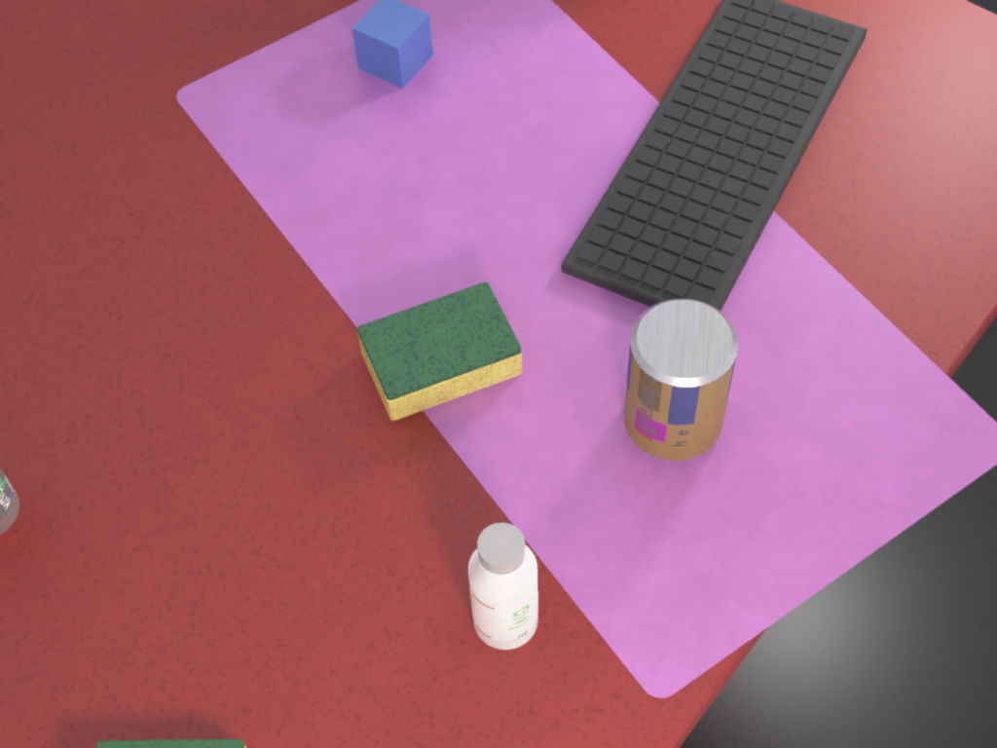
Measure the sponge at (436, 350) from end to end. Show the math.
True span ≈ 11.2 cm
Endpoints: (371, 375), (509, 324)
Span in pixels = √((509 − 371)² + (375 − 324)²) = 147 px
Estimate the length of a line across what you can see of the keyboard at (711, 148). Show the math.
True span ≈ 13.2 cm
Endpoints: (652, 117), (785, 188)
Span in pixels = √((785 − 652)² + (188 − 117)²) = 151 px
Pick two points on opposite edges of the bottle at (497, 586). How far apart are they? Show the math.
True span ≈ 4.3 cm
Endpoints: (469, 587), (537, 585)
Span in pixels = √((537 − 469)² + (587 − 585)²) = 68 px
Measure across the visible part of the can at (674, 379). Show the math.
True span ≈ 7.1 cm
Endpoints: (627, 375), (730, 384)
Span in pixels = √((730 − 627)² + (384 − 375)²) = 103 px
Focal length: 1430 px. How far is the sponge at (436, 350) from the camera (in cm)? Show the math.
Depth = focal length × true span ÷ span in pixels = 1430 × 11.2 ÷ 147 = 109.0 cm
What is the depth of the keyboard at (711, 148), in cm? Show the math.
Depth = focal length × true span ÷ span in pixels = 1430 × 13.2 ÷ 151 = 125.0 cm
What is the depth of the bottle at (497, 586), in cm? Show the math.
Depth = focal length × true span ÷ span in pixels = 1430 × 4.3 ÷ 68 = 90.4 cm
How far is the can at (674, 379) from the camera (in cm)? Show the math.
Depth = focal length × true span ÷ span in pixels = 1430 × 7.1 ÷ 103 = 98.6 cm
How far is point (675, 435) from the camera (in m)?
1.02
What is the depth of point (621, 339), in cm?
112.1
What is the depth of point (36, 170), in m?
1.24
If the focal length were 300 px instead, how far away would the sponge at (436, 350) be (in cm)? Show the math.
Depth = focal length × true span ÷ span in pixels = 300 × 11.2 ÷ 147 = 22.9 cm
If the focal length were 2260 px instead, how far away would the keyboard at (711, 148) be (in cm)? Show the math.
Depth = focal length × true span ÷ span in pixels = 2260 × 13.2 ÷ 151 = 197.6 cm
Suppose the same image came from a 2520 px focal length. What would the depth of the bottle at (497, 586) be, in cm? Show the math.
Depth = focal length × true span ÷ span in pixels = 2520 × 4.3 ÷ 68 = 159.4 cm
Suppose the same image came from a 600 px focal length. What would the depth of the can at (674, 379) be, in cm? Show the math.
Depth = focal length × true span ÷ span in pixels = 600 × 7.1 ÷ 103 = 41.4 cm
